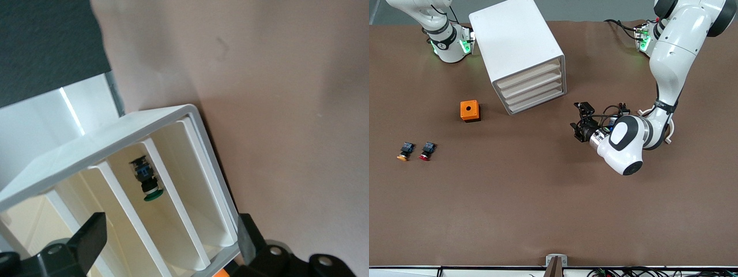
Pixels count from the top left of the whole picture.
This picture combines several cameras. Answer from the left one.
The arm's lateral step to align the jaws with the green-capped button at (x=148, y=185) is fifty-eight millimetres left.
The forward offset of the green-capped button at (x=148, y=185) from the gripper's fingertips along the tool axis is two hundred thirty-six millimetres.
